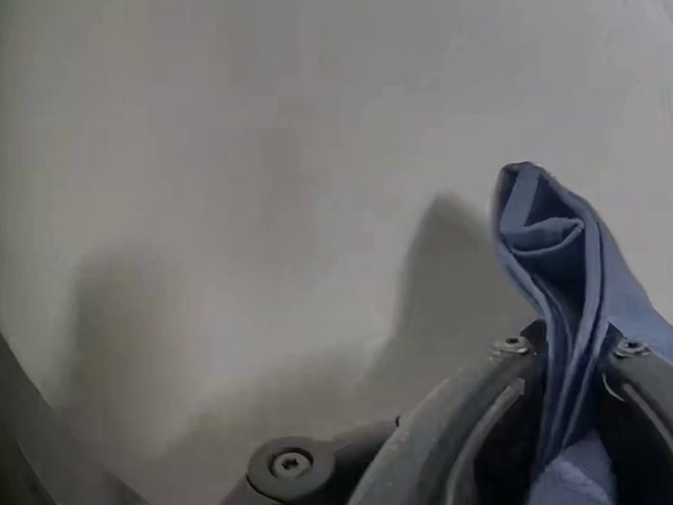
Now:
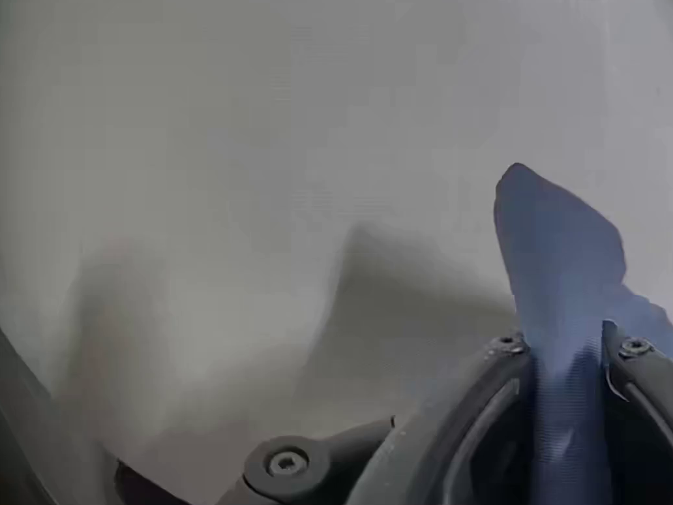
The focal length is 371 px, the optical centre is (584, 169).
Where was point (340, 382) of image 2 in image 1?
hidden
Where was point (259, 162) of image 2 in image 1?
[455, 267]
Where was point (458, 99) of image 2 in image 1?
[597, 183]
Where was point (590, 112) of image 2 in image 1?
out of view
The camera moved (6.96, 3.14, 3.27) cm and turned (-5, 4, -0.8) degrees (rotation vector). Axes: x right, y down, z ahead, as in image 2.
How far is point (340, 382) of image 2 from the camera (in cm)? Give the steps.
Match in image 1: hidden, so can't triangulate
Depth by eye ≈ 12.0 cm
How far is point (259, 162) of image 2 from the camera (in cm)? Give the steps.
Match in image 1: (455, 267)
Lens distortion: too large to triangulate
Depth by eye ≈ 11.7 cm
